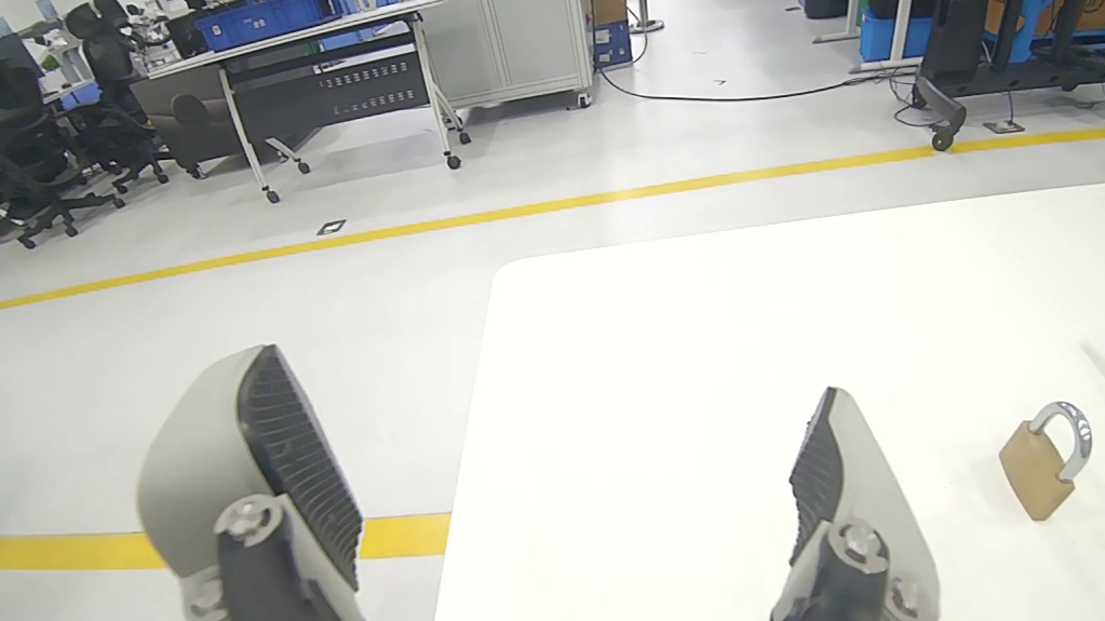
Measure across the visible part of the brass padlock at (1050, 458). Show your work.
True size ≈ 3.6 cm
Endpoints: (1018, 428), (1072, 479)
Size in pixels = √((1072 - 1018)² + (479 - 428)²) = 74 px
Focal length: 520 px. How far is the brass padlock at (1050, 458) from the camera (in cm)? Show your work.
Distance from the camera = focal length · true size / size in pixels = 520 · 3.6 / 74 = 25.3 cm
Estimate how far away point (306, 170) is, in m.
3.072
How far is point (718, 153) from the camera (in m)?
2.340
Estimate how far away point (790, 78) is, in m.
2.928
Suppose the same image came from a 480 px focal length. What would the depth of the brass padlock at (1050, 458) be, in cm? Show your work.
Distance from the camera = focal length · true size / size in pixels = 480 · 3.6 / 74 = 23.4 cm
